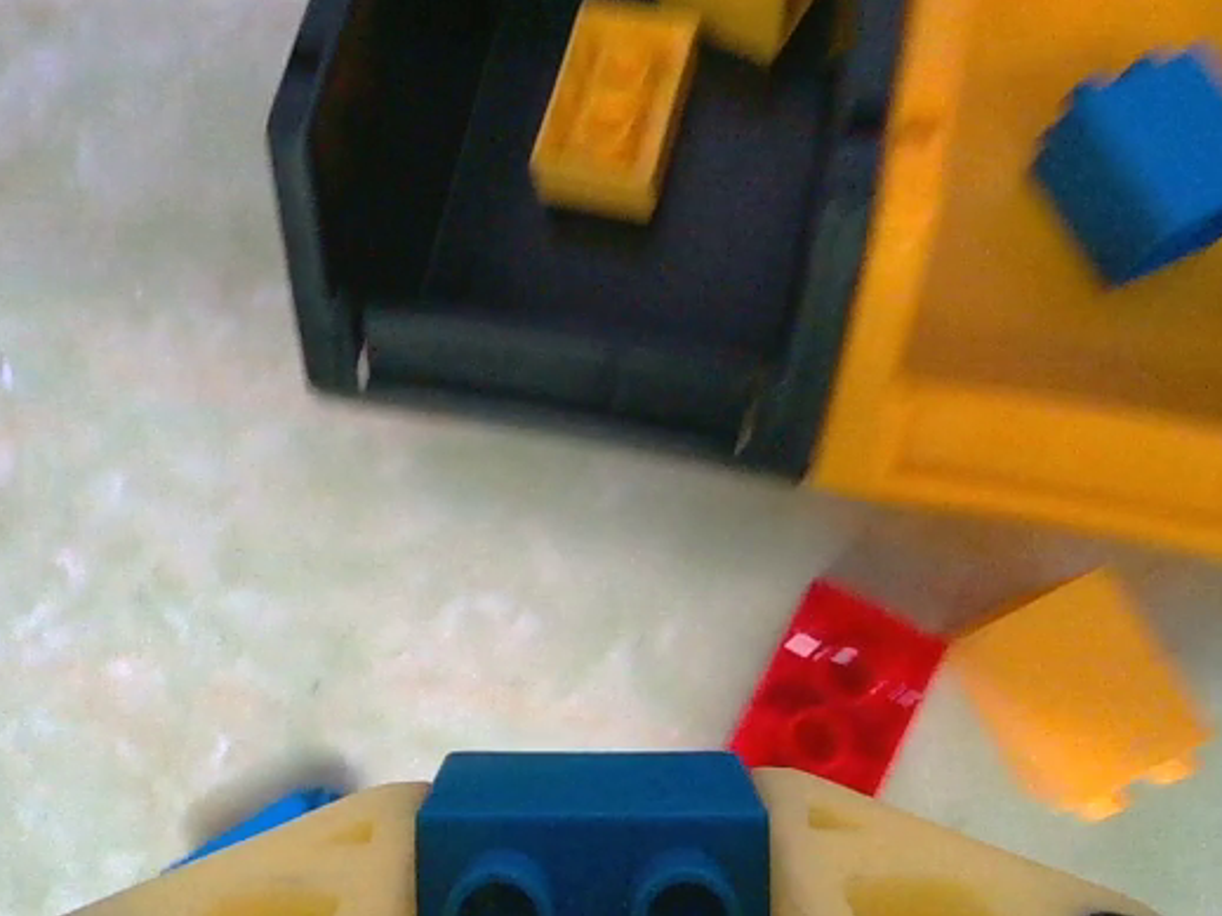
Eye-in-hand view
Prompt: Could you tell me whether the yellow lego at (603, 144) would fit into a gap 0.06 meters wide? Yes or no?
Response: yes

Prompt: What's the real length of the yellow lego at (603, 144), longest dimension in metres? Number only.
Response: 0.055

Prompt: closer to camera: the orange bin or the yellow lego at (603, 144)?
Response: orange bin

